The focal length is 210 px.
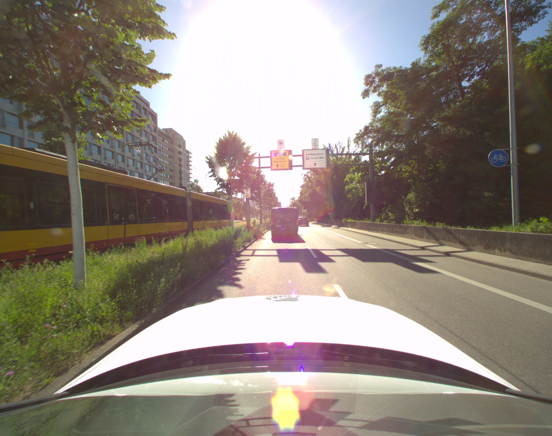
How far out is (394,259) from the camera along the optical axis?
23.3 feet

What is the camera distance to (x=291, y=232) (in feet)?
47.5

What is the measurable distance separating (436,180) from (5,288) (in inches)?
620

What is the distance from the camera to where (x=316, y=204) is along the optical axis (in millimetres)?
55520

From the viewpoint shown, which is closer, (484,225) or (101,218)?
(101,218)

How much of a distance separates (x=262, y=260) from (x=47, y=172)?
6.74 m

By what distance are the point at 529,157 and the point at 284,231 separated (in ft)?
38.8

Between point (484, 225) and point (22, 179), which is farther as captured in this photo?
point (484, 225)

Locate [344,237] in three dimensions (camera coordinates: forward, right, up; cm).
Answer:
(1427, 443, -138)

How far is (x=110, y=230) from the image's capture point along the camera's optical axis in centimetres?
783

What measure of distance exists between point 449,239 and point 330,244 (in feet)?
16.6

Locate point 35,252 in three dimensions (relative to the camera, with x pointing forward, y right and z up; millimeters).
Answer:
(5554, -6584, -945)

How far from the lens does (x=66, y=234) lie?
6.33 m

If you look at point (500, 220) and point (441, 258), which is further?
point (500, 220)

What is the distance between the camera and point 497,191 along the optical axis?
8281mm

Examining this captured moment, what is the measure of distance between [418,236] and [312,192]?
38319 mm

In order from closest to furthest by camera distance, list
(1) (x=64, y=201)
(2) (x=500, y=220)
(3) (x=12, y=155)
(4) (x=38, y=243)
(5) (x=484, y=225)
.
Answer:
1. (3) (x=12, y=155)
2. (4) (x=38, y=243)
3. (1) (x=64, y=201)
4. (2) (x=500, y=220)
5. (5) (x=484, y=225)

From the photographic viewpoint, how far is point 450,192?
1268 cm

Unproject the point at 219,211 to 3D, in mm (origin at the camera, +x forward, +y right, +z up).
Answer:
(20481, -6009, 503)

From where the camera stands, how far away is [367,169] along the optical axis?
65.8 feet

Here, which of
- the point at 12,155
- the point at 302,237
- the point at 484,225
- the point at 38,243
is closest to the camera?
the point at 12,155

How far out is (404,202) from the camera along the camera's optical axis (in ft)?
45.1

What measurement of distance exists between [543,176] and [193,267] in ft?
39.8
